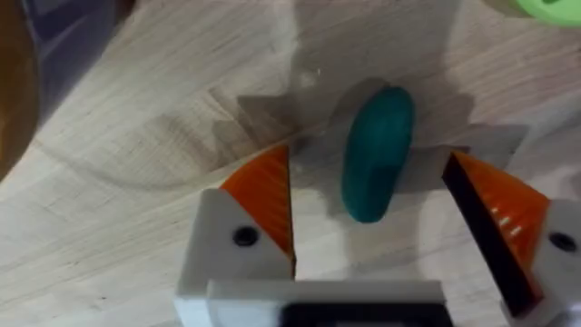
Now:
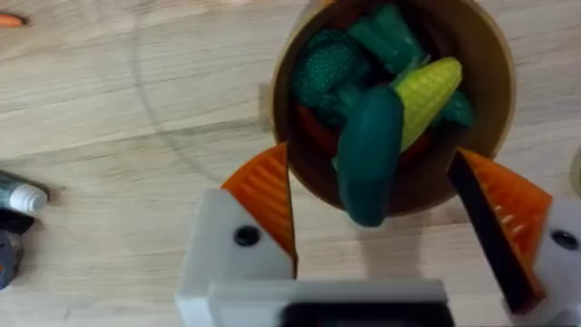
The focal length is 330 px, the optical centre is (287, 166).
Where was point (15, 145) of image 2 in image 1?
out of view
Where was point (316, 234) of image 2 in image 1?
[82, 180]
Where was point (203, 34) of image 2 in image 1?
out of view
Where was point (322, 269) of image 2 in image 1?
[125, 222]
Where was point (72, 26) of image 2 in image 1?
out of view
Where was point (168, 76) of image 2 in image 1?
out of view
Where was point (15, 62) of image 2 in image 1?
out of view
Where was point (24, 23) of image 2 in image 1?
out of view
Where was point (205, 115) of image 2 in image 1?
out of view
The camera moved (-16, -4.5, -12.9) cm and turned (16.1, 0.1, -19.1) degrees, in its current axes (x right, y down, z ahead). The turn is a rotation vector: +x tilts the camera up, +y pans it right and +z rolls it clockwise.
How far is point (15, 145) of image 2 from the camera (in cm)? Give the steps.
In image 1: out of view, so can't triangulate
Depth by eye ~ 34.1 cm
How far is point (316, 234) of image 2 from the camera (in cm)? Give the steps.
In image 1: (82, 180)
Lens distortion: small
Corrected for the turn = (82, 180) rotated by (-16.1, -0.1, 19.1) degrees = (68, 203)
Disparity in x = 68 - 316 = -248 px
Pixels from centre = 68 - 287 = -219 px
Depth = (focal length * move right - pixels from centre * move ahead) / disparity = (330 * (-16) - (-219) * (-12.9)) / (-248) = (-5280 - 2825.1) / (-248) = -8105.1 / (-248) = 32.7 cm
